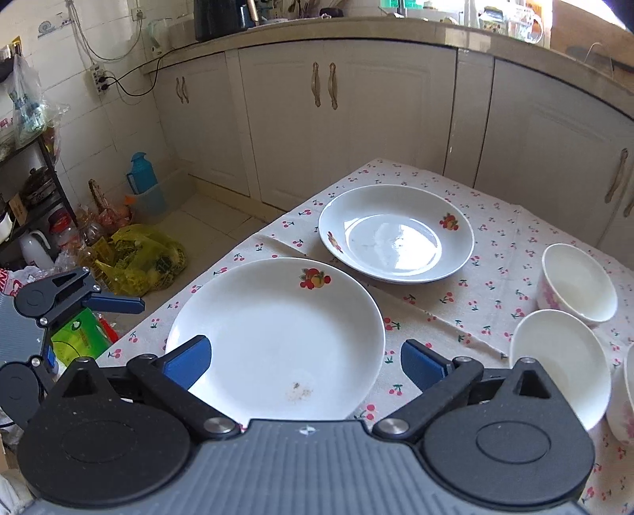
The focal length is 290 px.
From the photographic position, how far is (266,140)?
1.012 meters

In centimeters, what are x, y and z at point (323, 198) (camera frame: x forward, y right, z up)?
(42.1, 2.5, 10.7)

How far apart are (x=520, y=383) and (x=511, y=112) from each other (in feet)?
2.134

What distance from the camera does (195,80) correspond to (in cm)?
102.1

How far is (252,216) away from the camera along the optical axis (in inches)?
53.94

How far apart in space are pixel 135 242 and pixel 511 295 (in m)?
1.182

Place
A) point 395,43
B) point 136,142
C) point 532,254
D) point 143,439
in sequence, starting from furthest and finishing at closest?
point 136,142 > point 395,43 > point 532,254 > point 143,439

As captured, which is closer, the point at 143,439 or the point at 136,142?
the point at 143,439

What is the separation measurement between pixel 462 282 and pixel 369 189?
6.77 inches

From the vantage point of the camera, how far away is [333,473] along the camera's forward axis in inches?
1.70

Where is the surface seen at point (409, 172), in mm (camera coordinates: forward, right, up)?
(459, 174, 168)

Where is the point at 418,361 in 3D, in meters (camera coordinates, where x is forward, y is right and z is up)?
(0.110, 0.045, -0.037)

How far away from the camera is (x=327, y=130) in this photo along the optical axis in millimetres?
813

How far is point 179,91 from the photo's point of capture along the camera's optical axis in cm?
114.0

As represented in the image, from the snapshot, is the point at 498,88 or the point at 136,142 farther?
the point at 136,142

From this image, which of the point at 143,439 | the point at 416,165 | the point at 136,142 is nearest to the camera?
the point at 143,439

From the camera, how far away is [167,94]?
3.995 feet

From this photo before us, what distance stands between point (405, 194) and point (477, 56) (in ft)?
1.381

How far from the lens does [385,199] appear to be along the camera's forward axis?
1.236ft

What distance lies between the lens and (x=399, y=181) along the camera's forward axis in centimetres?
43.9

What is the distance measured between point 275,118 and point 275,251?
0.757 metres

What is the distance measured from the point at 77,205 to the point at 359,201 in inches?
63.90
